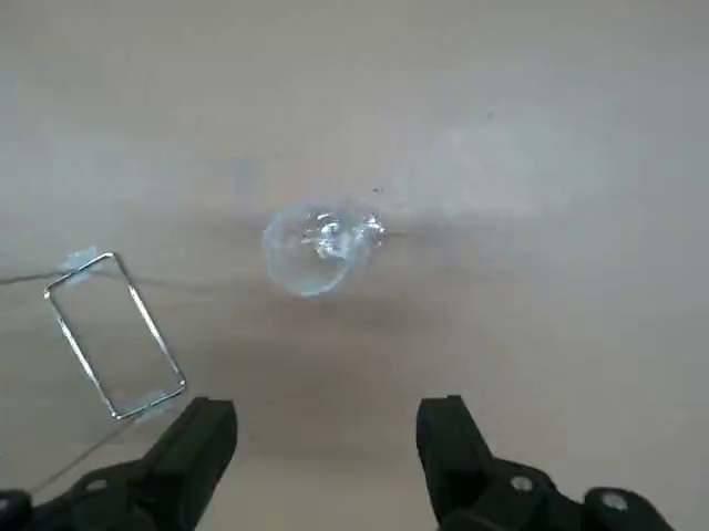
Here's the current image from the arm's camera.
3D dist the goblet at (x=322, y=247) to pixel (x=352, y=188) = 7.5 cm
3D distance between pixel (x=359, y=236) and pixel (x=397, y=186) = 6.9 cm
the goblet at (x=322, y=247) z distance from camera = 49.3 cm
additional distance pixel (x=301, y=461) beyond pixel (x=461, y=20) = 10.8 cm
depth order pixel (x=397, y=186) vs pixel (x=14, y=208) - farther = pixel (x=14, y=208)
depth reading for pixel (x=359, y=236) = 48.5 cm
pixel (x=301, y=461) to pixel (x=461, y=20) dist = 54.0 cm
